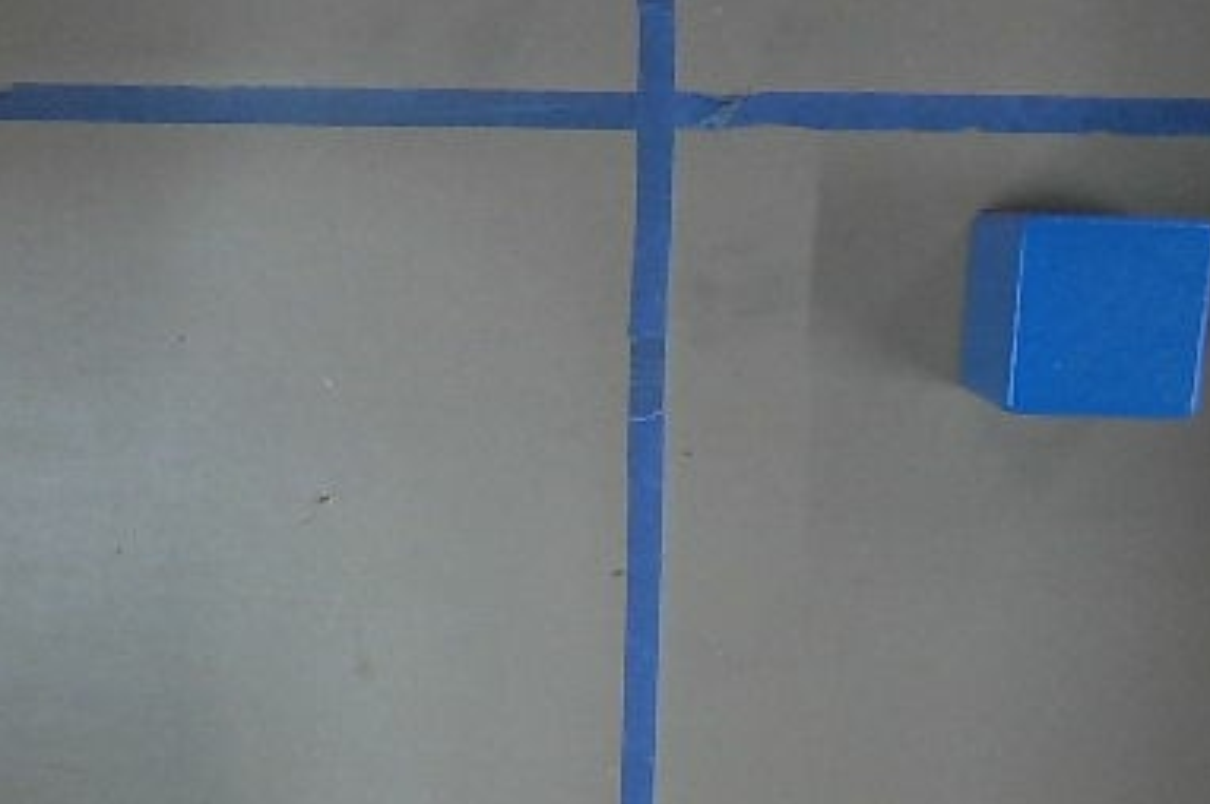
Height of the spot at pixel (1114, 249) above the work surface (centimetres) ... 5.1
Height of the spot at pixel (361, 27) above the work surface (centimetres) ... 0.0
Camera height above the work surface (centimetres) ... 42.2
